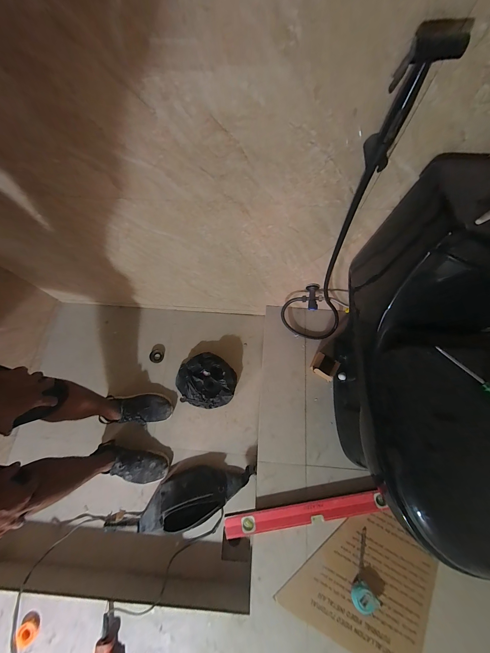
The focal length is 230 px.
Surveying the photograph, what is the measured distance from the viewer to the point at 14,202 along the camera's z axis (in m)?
0.573

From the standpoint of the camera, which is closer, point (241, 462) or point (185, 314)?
point (241, 462)

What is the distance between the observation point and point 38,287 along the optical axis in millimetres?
992

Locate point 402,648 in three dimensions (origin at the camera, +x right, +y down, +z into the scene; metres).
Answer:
(0.433, 0.884, 0.643)

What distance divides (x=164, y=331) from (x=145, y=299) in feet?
0.540

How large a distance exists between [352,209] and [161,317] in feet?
2.938

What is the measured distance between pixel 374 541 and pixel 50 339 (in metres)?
1.492

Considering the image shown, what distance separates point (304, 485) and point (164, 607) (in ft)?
1.775

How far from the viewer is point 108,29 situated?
0.976 feet

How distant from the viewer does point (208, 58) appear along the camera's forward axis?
0.309 m

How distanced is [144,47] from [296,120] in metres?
0.224

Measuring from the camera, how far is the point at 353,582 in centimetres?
70.1

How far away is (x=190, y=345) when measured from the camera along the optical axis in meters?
1.072

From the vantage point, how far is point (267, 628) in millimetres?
686

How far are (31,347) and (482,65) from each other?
1482mm

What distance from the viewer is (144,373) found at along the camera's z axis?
103.2cm

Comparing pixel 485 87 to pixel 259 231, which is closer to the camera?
pixel 485 87

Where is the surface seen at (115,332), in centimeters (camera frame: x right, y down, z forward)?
(-59.9, 2.7, 108.5)

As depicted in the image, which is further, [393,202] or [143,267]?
[143,267]

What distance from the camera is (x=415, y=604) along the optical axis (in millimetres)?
693

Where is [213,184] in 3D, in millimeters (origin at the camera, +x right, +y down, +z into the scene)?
(-65, -290, 477)

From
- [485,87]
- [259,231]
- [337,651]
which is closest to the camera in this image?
[485,87]

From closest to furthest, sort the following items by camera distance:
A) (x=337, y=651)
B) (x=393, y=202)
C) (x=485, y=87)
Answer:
(x=485, y=87), (x=393, y=202), (x=337, y=651)
